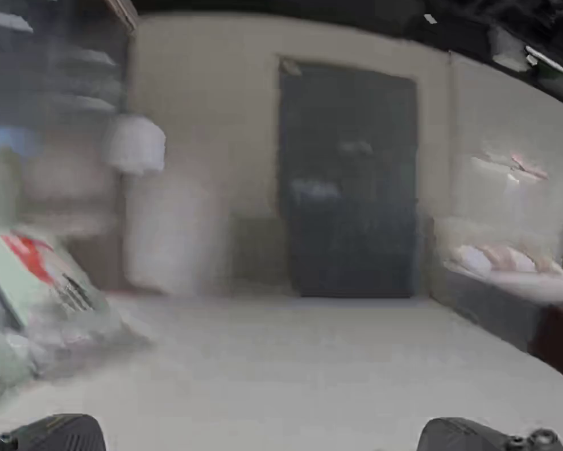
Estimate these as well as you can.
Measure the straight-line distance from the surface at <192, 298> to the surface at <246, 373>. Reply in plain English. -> Between the surface at <192, 298> and the surface at <246, 373>, the distance is 65.7 cm.
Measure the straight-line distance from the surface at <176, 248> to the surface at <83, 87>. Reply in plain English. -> Between the surface at <176, 248> and the surface at <83, 87>, the distance is 155.1 cm.
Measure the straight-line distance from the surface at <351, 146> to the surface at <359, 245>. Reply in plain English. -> Between the surface at <351, 146> and the surface at <359, 245>, the distance is 93.4 cm.
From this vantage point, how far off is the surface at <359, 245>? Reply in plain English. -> Measured from the camera, the surface at <359, 245> is 299.9 cm away.
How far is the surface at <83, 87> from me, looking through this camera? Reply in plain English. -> Measured from the camera, the surface at <83, 87> is 184.9 cm away.
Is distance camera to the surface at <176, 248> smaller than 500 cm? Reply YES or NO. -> YES
